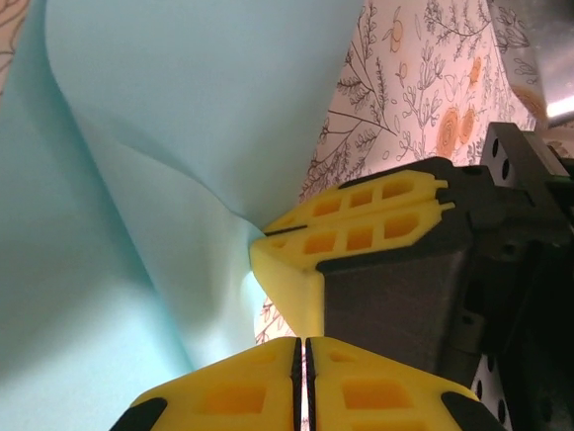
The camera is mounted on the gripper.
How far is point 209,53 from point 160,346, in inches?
3.3
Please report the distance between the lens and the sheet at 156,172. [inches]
3.9
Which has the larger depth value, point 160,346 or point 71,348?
point 160,346
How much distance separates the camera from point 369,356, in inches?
3.1
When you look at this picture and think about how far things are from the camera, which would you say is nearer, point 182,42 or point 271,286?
point 182,42
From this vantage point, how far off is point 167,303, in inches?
4.4
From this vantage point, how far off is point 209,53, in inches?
4.0
